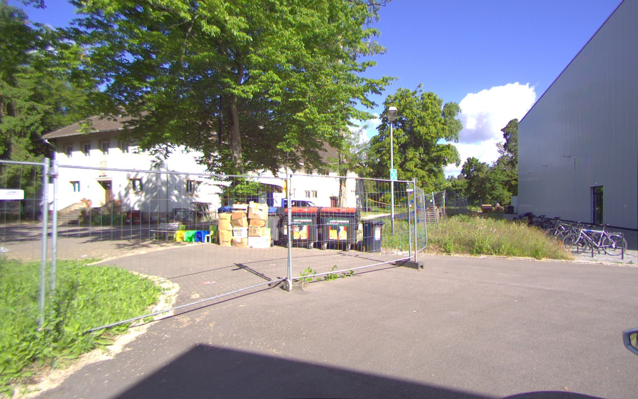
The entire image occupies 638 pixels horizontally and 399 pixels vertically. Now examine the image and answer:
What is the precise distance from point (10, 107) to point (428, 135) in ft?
155

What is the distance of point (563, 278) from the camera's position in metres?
6.62

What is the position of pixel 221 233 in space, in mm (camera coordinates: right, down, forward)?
(-3732, 1140, 12230)

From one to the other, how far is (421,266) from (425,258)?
4.58ft

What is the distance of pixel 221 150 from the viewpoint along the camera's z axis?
535 inches

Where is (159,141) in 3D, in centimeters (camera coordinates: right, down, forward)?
(-603, -215, 1223)

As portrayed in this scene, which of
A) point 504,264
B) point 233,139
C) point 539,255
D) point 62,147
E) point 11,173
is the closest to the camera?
point 504,264

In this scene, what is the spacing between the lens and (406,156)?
45.5m

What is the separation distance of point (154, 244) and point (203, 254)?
4345 millimetres

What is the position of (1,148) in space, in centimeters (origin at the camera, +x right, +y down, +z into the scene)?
(-2617, -422, 2679)

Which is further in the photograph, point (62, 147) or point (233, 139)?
point (62, 147)

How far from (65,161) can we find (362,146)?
28.5 metres

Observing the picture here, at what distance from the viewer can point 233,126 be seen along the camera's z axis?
44.0 feet

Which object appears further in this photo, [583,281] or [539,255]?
[539,255]

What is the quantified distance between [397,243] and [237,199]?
6891mm

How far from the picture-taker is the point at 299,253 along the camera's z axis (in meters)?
9.93

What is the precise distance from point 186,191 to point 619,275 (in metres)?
29.4

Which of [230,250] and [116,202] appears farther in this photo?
[116,202]

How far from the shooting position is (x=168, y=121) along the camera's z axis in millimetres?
10961

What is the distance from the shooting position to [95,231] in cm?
1868

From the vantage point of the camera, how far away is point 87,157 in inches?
1163

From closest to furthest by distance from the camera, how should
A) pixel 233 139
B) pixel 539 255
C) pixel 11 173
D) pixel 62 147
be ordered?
pixel 539 255 → pixel 233 139 → pixel 11 173 → pixel 62 147

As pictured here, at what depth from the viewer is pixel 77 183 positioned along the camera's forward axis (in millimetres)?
32872
